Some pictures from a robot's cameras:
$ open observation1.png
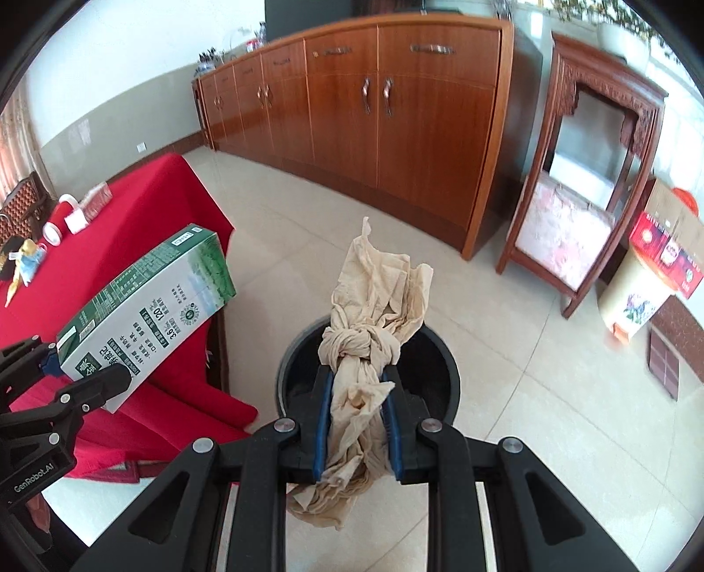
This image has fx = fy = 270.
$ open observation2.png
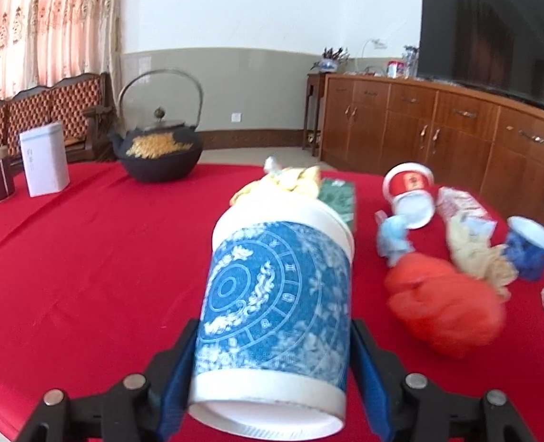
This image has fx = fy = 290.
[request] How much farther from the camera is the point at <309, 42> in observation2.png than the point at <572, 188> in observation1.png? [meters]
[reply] 1.854 m
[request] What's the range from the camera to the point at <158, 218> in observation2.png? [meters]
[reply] 0.341 m
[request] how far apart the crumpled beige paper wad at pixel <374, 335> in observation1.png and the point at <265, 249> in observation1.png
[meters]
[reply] 0.872 m
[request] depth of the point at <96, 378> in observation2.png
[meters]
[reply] 0.140 m
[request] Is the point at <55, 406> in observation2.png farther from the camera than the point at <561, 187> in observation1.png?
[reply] No
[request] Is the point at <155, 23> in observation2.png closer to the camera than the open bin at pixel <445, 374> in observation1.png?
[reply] No
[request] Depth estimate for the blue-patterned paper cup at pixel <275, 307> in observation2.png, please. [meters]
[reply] 0.084 m
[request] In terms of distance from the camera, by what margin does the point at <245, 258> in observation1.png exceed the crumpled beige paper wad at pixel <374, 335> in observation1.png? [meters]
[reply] 0.760 m
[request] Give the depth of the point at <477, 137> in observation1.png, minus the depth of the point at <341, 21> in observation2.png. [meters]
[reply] -1.826 m
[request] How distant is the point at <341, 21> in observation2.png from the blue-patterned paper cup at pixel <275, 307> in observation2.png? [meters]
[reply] 3.180 m
